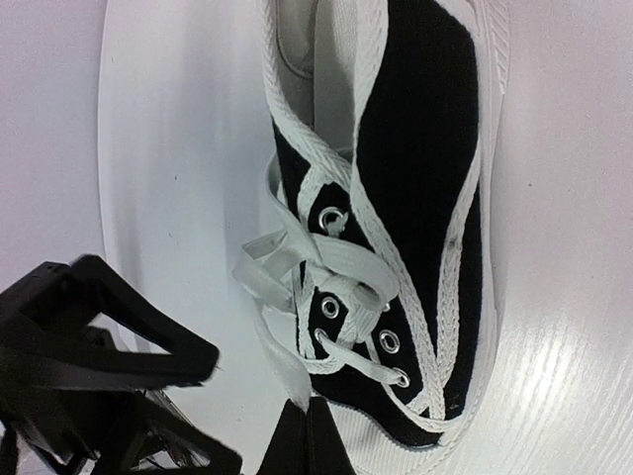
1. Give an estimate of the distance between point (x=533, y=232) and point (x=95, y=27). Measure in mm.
About 699 millimetres
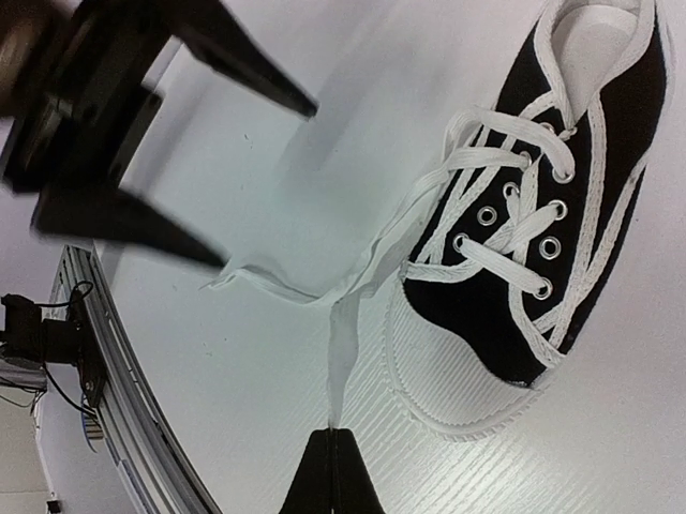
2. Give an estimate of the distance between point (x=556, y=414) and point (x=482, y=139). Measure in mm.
About 135 millimetres
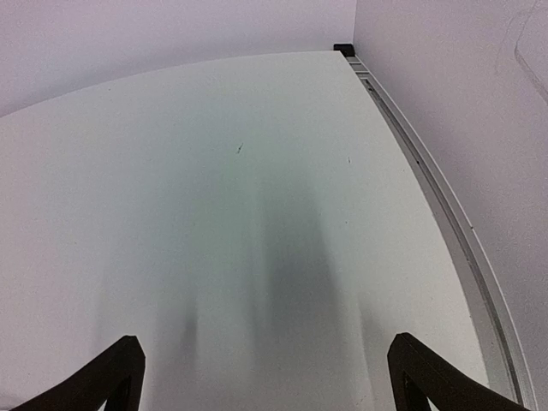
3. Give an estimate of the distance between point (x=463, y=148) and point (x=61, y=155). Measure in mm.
About 389 millimetres
